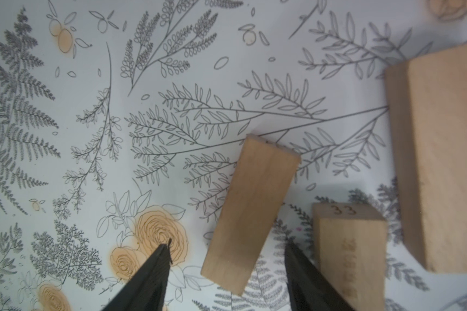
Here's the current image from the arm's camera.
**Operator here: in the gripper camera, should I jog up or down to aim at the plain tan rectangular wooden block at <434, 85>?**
Up.

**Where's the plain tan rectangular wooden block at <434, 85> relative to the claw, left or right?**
Right.

